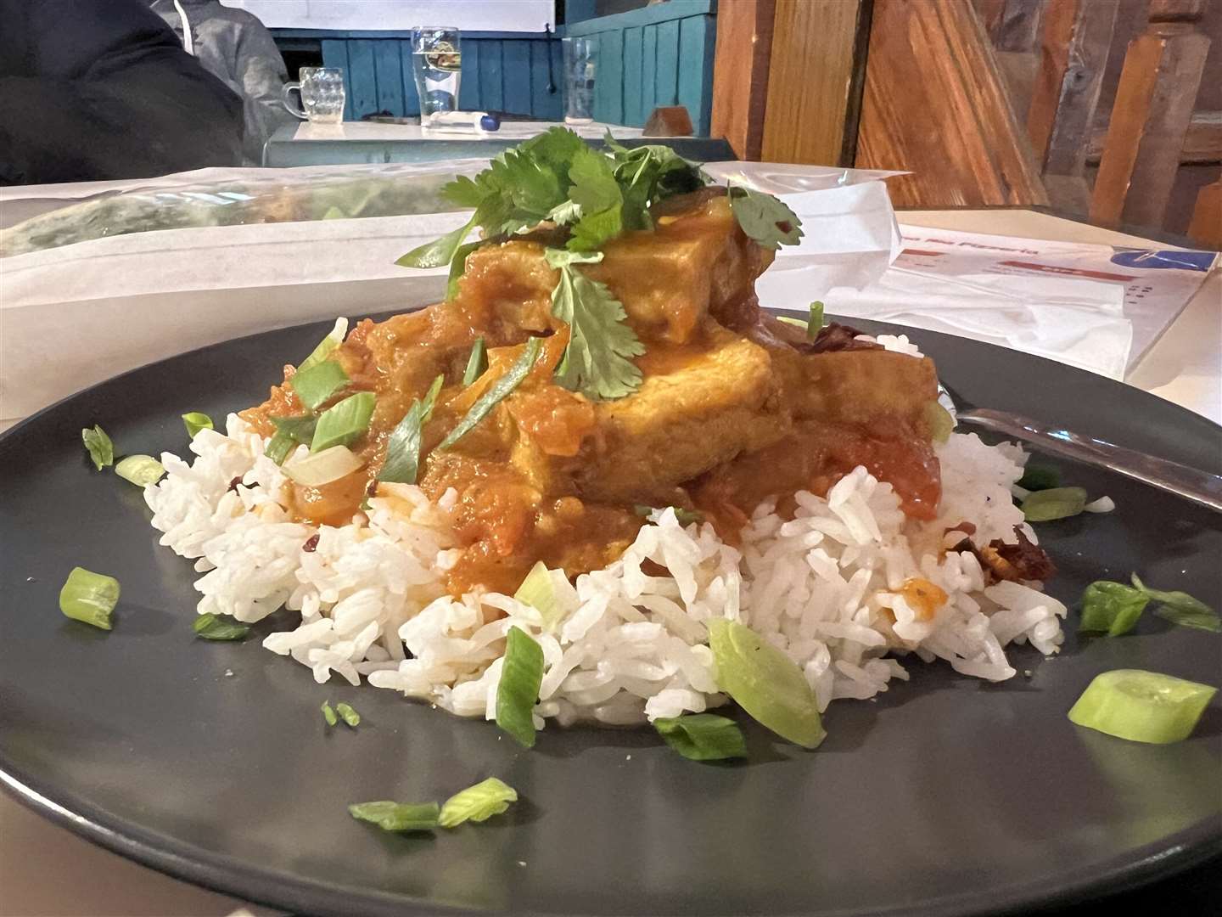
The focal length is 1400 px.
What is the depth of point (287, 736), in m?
0.25
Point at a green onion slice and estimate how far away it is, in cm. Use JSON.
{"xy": [1141, 706], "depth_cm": 24.3}
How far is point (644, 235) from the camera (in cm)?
31.4
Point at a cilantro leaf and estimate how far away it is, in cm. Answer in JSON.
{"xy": [593, 331], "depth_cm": 29.7}
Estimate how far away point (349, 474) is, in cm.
32.5
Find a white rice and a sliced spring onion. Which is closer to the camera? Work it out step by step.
White rice: pixel (613, 606), depth ≈ 28.9 cm
Sliced spring onion: pixel (765, 683), depth ≈ 25.8 cm
Compare the depths: 25.8 < 28.9
Answer: sliced spring onion
